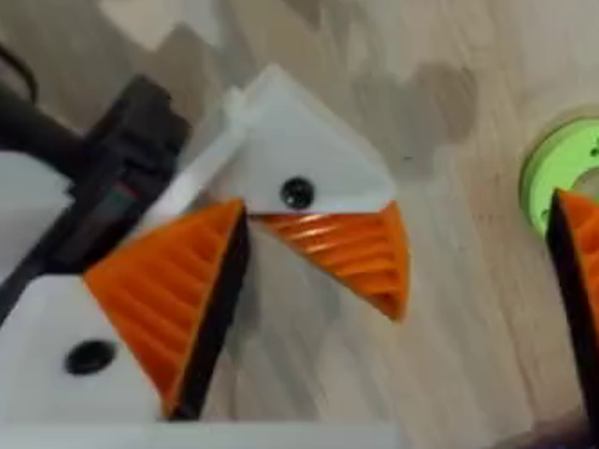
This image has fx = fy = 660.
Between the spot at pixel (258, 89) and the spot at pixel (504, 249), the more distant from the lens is the spot at pixel (504, 249).
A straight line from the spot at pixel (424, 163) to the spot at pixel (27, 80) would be 22.6 centimeters long.
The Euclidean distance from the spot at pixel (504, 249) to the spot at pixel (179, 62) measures 23.9 centimeters.
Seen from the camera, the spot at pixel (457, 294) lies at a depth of 44.7 centimeters.
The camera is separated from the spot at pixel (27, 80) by 36.3 centimeters.
